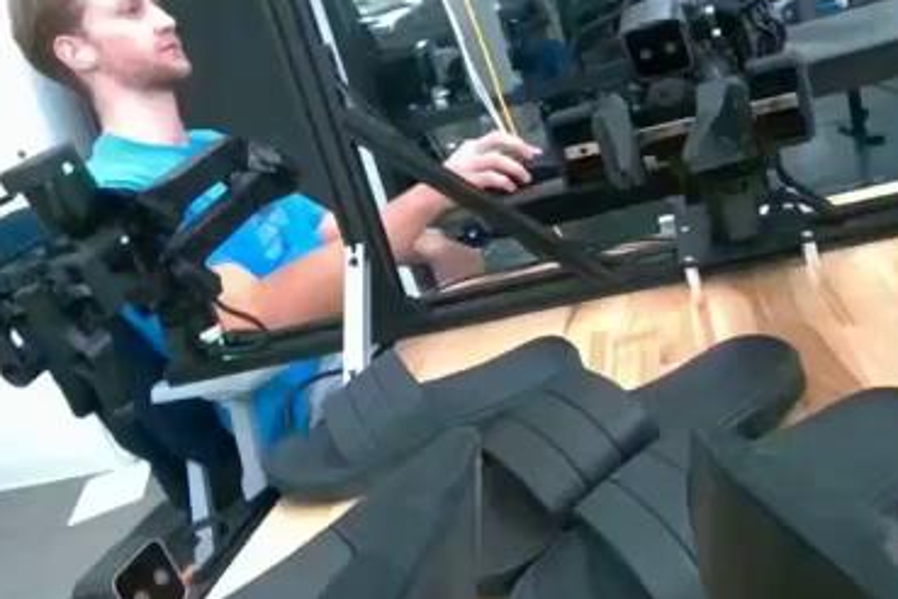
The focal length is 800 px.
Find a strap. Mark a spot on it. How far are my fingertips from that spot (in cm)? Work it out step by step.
Where the fingertips would meet: pixel (595, 458), depth ≈ 10.9 cm
Strap: pixel (577, 429), depth ≈ 41.2 cm
Forward = object depth − fingertip depth = 41.2 − 10.9 = 30.3 cm
Right of the fingertips ≈ 2.0 cm
Down from the fingertips ≈ 3.7 cm
Total distance = √(forward² + right² + down²) = √(30.3² + 2.0² + 3.7²) = 30.6 cm
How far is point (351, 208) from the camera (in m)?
0.793
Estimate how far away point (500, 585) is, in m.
0.389
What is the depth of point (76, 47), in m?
1.023
